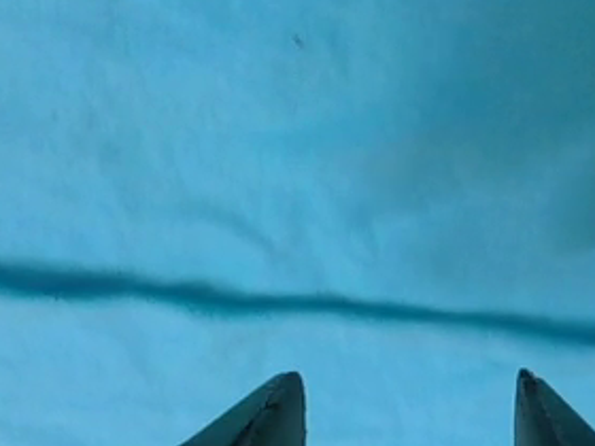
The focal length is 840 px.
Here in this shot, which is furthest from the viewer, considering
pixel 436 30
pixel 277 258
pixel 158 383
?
pixel 158 383

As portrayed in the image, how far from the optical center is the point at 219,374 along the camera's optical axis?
0.668ft

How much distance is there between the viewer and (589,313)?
0.557 feet

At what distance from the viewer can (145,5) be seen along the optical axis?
0.501 feet

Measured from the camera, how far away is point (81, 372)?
0.21 m

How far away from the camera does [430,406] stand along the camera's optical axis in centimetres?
19.6

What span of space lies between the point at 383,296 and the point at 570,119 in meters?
0.06

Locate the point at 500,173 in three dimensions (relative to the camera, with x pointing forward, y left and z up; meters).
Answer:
(0.156, -0.038, 0.010)

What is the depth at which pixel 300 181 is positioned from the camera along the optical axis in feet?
0.55

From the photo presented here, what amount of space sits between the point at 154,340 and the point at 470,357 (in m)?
0.07

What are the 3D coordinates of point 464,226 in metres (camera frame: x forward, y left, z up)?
(0.164, -0.033, -0.001)

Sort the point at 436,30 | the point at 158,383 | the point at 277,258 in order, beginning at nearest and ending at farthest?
the point at 436,30 → the point at 277,258 → the point at 158,383

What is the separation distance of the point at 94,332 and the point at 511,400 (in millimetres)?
99

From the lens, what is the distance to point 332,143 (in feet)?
0.53

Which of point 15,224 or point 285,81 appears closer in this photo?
point 285,81

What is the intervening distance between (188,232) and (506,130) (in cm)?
7.0

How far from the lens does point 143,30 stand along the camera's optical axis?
0.16 m

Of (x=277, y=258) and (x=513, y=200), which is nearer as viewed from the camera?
(x=513, y=200)

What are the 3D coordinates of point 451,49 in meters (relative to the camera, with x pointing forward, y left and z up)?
(0.144, -0.027, 0.030)

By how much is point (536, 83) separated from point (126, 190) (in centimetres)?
8.4

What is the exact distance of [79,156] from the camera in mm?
175

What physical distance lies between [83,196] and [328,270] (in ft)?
0.17
